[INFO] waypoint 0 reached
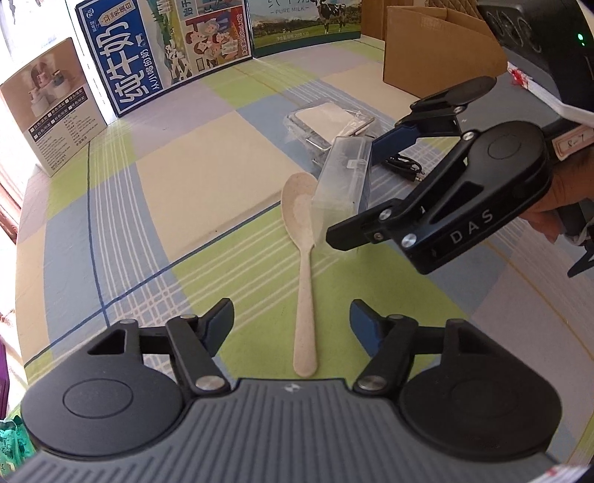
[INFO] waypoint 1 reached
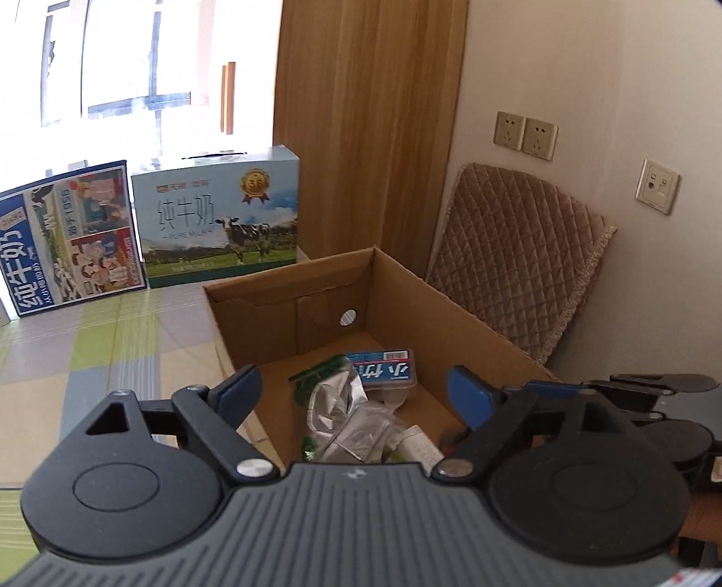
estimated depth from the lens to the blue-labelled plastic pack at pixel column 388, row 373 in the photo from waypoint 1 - 352 mm
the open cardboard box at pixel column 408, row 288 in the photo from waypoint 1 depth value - 374 mm
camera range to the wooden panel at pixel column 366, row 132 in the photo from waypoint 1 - 698 mm
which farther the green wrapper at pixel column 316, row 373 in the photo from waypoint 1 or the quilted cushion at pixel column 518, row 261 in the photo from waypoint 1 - the quilted cushion
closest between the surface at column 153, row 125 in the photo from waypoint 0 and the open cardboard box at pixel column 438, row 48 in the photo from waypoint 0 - the open cardboard box at pixel column 438, row 48 in the photo from waypoint 0
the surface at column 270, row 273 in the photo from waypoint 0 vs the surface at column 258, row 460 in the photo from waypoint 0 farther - the surface at column 270, row 273 in the photo from waypoint 0
